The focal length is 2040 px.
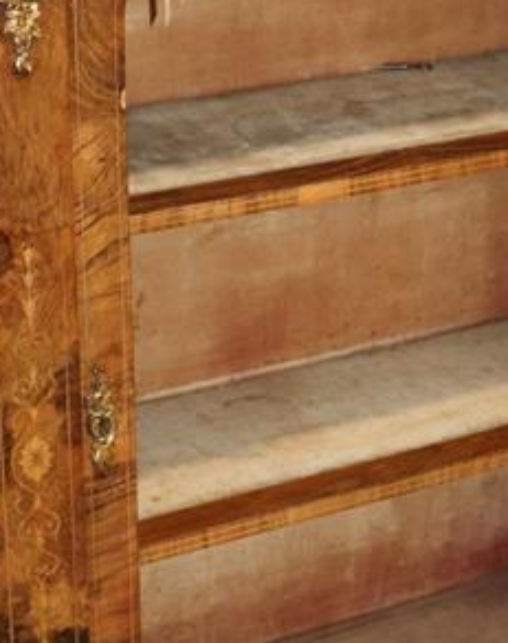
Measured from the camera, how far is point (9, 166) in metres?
1.68

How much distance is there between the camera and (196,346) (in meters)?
2.15

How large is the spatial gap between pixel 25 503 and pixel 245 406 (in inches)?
15.1

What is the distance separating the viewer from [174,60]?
2035mm

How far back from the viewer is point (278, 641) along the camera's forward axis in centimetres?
233

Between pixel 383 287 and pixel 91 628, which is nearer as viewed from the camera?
pixel 91 628

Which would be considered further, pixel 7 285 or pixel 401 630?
pixel 401 630

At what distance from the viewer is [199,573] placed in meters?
2.26

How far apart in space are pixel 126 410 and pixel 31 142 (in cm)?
27

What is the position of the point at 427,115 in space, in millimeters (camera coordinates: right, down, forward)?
(171, -203, 2009)

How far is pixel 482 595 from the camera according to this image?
2.41 meters

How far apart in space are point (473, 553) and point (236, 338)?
48 cm

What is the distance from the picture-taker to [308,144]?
1929 mm

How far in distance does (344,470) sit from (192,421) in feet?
0.56

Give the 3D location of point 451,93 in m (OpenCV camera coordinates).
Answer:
(0.20, -0.23, 2.07)

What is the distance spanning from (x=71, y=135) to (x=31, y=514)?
341 mm

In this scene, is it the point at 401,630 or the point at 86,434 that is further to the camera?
the point at 401,630

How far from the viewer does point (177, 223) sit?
71.0 inches

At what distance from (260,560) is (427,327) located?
0.32 metres

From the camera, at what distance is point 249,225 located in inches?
84.3

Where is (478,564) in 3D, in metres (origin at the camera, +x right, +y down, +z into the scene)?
(0.27, 0.29, 2.46)
